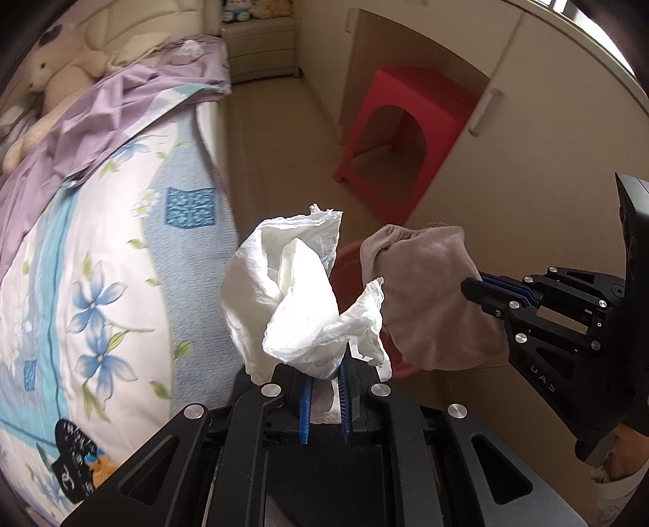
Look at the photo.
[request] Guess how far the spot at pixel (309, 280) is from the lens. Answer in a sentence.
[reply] That's 4 inches.
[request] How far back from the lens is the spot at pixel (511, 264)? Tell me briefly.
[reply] Depth: 13 inches.
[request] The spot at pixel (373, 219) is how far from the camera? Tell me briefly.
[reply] Close to 33 inches.
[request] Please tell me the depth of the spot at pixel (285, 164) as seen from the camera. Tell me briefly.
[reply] Depth: 35 inches.
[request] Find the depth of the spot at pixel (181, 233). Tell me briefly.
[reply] Around 15 inches.
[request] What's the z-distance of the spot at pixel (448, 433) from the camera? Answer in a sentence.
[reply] It's about 2 inches away.
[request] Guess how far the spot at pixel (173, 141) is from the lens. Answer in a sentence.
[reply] The camera is 17 inches from the spot at pixel (173, 141).
